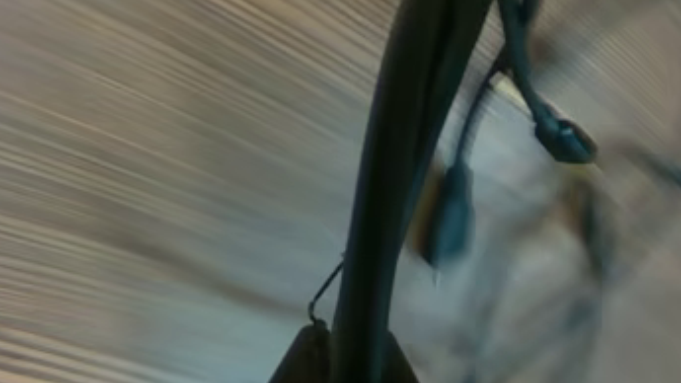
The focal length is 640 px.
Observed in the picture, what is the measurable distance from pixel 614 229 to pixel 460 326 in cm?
9.3

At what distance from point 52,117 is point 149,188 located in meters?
0.037

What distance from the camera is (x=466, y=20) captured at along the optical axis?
0.271 ft

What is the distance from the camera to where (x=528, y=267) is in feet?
0.983

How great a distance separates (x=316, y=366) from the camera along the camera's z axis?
8.0 cm

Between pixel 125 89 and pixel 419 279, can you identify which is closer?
pixel 125 89

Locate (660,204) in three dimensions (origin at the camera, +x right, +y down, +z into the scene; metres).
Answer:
(0.163, 0.006, 0.324)

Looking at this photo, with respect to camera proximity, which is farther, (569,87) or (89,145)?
(569,87)

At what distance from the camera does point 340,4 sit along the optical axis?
203mm

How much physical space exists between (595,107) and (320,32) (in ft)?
0.449

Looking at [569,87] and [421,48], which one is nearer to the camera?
[421,48]

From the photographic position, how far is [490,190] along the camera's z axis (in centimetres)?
26.8

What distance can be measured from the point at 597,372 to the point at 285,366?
331mm

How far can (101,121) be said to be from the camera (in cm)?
18.8

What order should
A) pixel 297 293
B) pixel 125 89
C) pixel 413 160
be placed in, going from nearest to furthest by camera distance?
pixel 413 160
pixel 125 89
pixel 297 293

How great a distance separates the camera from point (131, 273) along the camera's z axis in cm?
21.4

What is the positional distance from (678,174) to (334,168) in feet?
0.636

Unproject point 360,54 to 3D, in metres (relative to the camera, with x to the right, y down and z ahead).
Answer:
(0.007, -0.047, 0.214)

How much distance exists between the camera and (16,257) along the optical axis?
0.644ft

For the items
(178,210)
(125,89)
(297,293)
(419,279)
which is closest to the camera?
(125,89)

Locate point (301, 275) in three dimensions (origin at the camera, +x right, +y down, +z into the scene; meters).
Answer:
(-0.015, 0.031, 0.245)

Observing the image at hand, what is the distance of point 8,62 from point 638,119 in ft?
0.838

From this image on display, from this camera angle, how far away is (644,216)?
1.056ft
